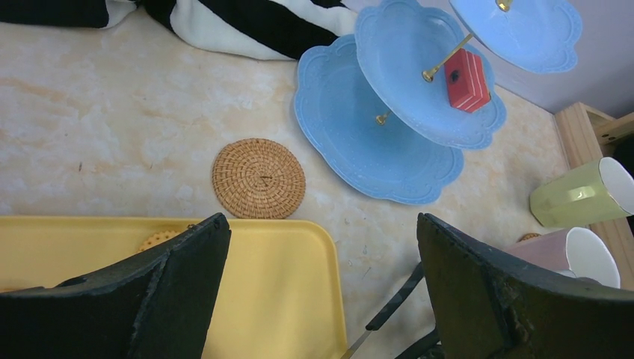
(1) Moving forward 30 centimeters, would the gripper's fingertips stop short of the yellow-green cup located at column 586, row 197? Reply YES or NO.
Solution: NO
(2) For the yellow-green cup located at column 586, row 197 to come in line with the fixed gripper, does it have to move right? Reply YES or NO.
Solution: NO
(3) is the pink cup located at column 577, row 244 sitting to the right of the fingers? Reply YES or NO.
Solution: YES
